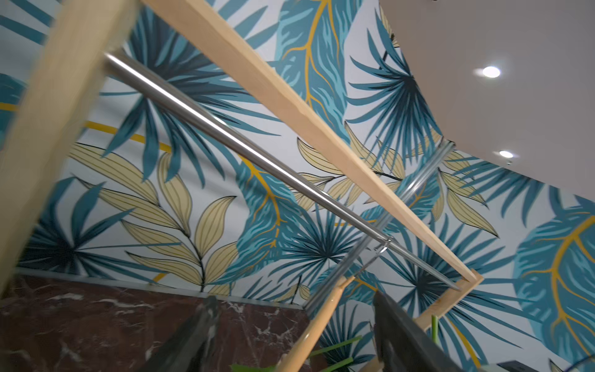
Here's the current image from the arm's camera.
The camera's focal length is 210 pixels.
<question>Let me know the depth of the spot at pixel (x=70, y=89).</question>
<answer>Roughly 7.4cm</answer>
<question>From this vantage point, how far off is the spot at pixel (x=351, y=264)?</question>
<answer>Roughly 97.1cm</answer>
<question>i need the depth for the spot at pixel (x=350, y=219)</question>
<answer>Roughly 18.2cm</answer>
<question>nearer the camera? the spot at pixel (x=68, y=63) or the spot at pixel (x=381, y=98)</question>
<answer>The spot at pixel (x=68, y=63)</answer>
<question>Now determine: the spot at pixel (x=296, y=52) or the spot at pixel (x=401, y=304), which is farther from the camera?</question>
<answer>The spot at pixel (x=401, y=304)</answer>
